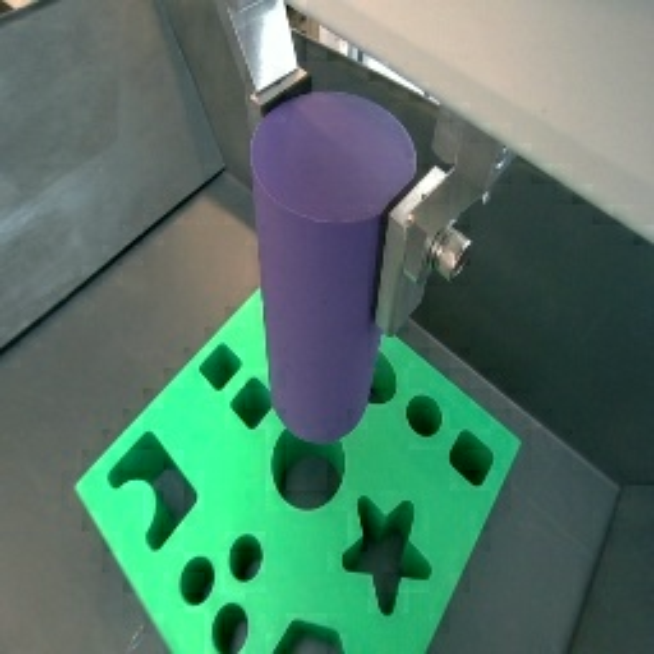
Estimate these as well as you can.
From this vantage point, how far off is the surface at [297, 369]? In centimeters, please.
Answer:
approx. 15.8 centimeters
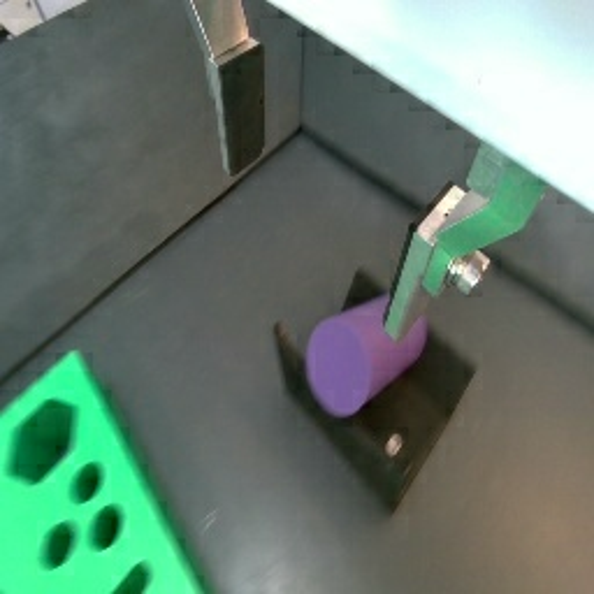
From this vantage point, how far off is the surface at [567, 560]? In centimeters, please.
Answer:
approx. 25.1 centimeters
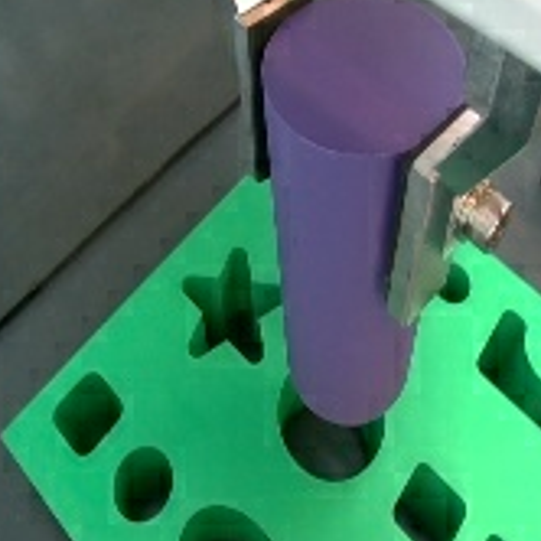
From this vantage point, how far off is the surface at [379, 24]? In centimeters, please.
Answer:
approx. 14.0 centimeters
